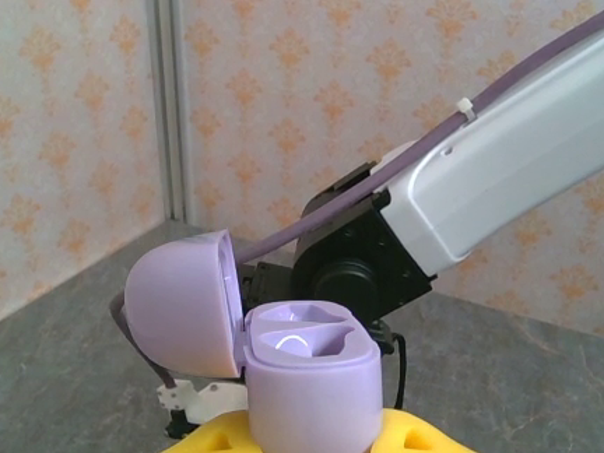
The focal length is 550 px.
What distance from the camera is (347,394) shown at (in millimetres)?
73

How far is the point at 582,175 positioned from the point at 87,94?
2.128 ft

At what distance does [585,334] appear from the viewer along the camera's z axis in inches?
26.13

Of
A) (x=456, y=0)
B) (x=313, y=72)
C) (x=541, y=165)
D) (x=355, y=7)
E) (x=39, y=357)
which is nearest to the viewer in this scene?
(x=541, y=165)

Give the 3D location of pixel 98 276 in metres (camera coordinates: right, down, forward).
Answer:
(-0.275, 0.067, 0.743)

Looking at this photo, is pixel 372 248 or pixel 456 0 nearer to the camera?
pixel 372 248

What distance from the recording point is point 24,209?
0.683m

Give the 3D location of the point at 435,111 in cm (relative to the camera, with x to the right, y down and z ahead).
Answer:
(17.0, -14.7, 70.2)

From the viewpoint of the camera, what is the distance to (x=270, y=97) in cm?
79.7

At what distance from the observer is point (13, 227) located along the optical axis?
2.217 ft

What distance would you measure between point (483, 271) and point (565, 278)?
105mm

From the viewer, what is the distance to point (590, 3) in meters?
0.588

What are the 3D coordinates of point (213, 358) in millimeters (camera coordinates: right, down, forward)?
(-13, 19, 77)

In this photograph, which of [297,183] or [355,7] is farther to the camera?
[297,183]

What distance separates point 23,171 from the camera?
671 millimetres

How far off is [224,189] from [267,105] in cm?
16.8

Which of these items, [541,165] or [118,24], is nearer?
[541,165]

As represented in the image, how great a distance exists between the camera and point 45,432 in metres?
0.501

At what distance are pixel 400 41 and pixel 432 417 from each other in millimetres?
446

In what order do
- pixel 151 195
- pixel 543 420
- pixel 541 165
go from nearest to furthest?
1. pixel 541 165
2. pixel 543 420
3. pixel 151 195

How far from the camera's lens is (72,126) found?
72.3cm

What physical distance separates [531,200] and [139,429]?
0.412 metres

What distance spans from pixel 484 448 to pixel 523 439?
0.043m
